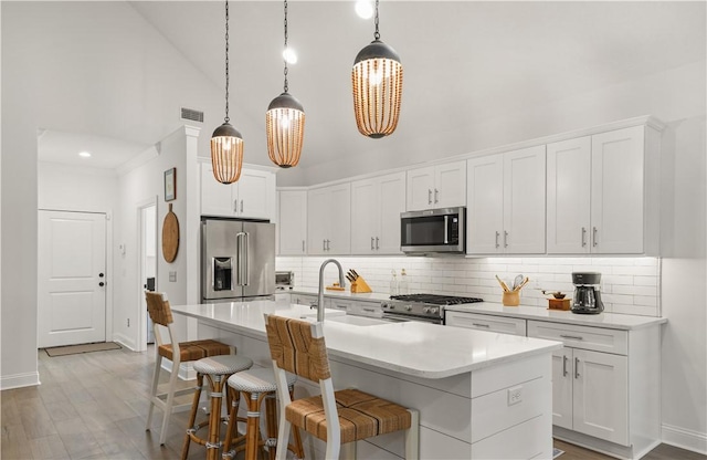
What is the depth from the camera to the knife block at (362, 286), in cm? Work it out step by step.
Edges: (351, 289), (372, 290)
Real size across the view ≈ 24.8 cm
Apparent size = sqrt((372 - 351)^2 + (290 - 289)^2) = 21 px
Focal length ≈ 490 px
Depth = focal length * real size / apparent size = 490 * 24.8 / 21 = 578.7 cm
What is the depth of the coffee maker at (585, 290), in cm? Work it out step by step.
Edges: (587, 271), (587, 314)
Real size across the view ≈ 32.2 cm
Apparent size = 314 - 271 = 43 px
Depth = focal length * real size / apparent size = 490 * 32.2 / 43 = 366.9 cm
